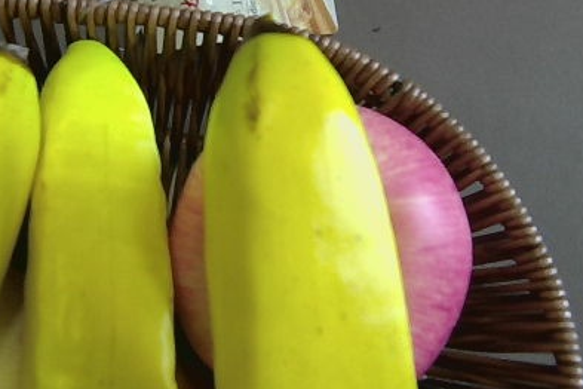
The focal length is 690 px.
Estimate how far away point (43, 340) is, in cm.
14.9
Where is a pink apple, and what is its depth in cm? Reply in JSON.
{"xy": [429, 218], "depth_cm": 16.6}
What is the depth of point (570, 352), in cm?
19.7
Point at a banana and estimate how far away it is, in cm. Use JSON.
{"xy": [316, 386], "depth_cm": 10.3}
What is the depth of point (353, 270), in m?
0.108
